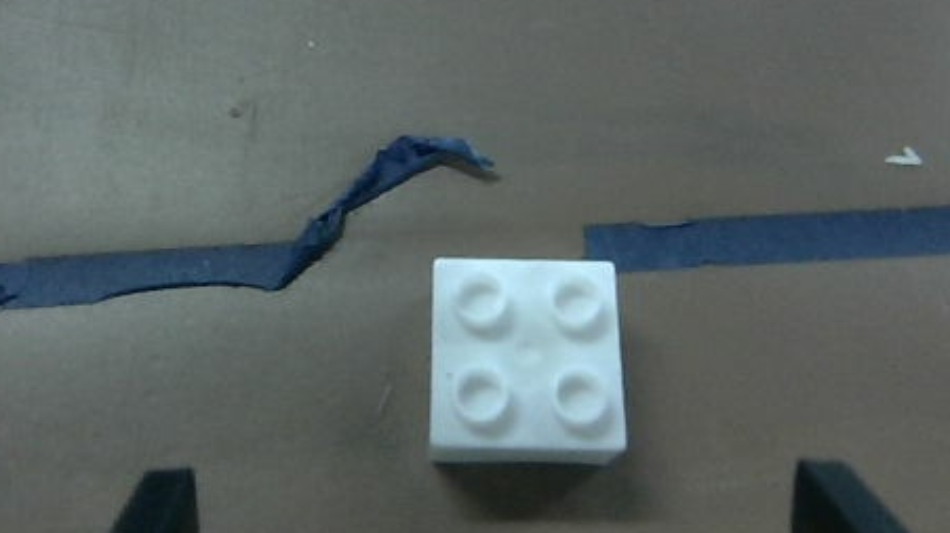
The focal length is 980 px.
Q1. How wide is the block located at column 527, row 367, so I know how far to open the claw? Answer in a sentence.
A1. The physical width of the block located at column 527, row 367 comes out to 31 mm.

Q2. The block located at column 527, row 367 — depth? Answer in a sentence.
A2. Seen from the camera, the block located at column 527, row 367 lies at a depth of 162 mm.

